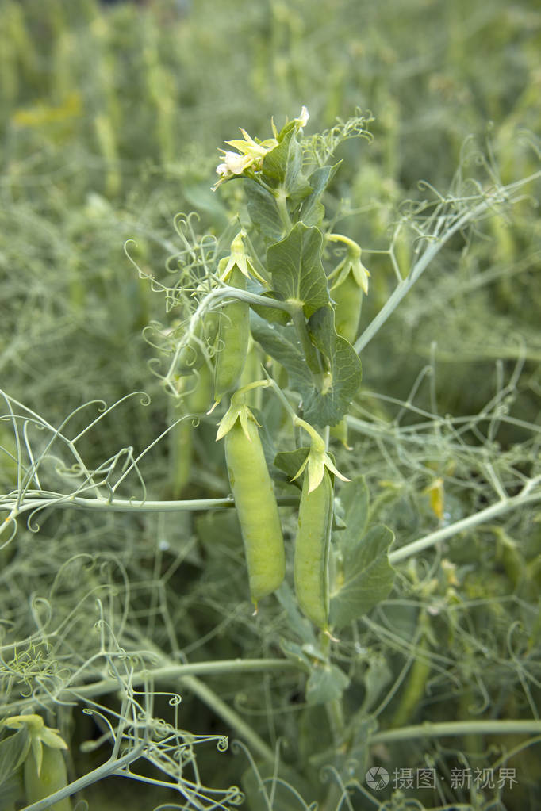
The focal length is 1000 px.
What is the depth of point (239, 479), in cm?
36.6
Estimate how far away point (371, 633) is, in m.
0.502
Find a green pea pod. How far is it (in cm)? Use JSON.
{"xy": [255, 510], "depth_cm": 37.0}
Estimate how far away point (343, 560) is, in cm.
42.8
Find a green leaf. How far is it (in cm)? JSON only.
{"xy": [335, 373], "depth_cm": 38.1}
